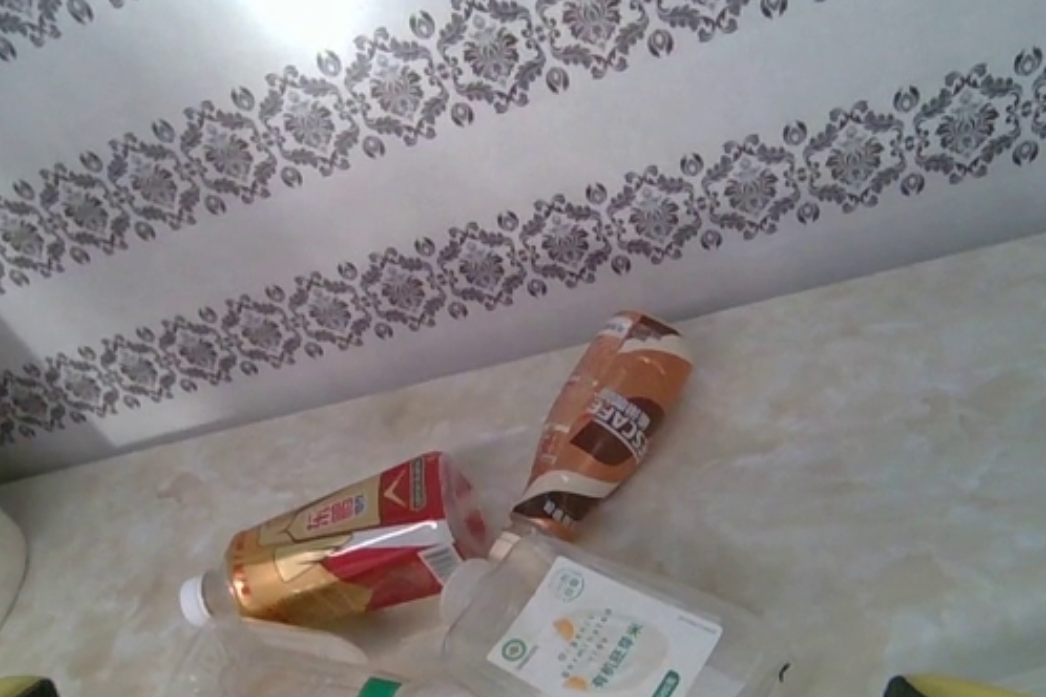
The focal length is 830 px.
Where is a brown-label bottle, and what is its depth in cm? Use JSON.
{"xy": [612, 418], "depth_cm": 44.7}
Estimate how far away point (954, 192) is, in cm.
49.0
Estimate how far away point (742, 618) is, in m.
0.338
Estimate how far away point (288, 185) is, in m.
0.533
